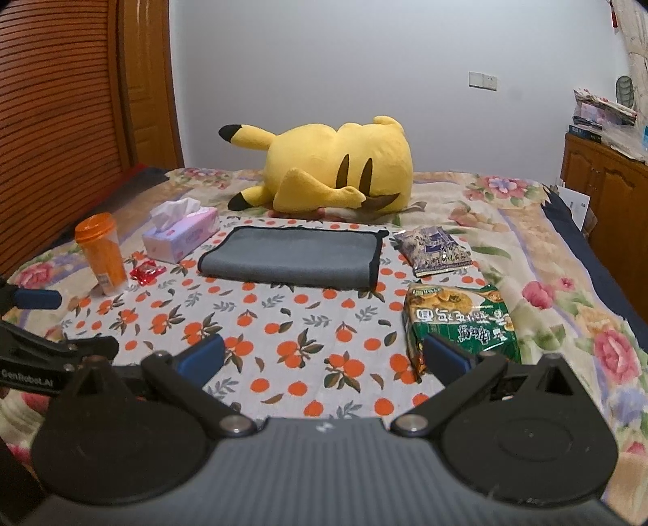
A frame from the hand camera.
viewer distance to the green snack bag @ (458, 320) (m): 0.326
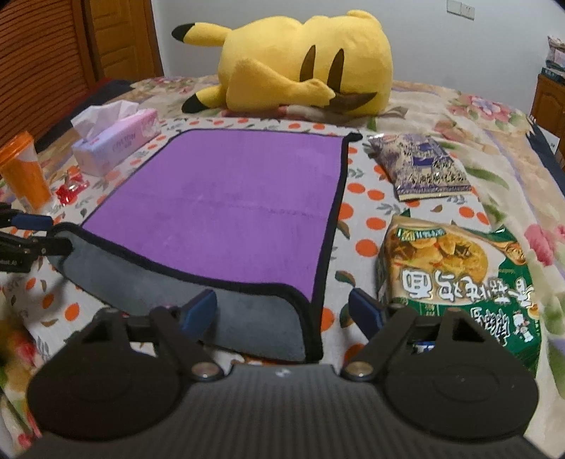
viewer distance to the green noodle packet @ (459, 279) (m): 0.148
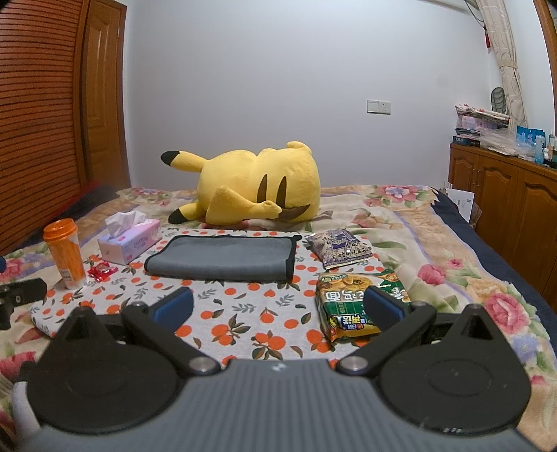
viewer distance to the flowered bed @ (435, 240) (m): 0.627
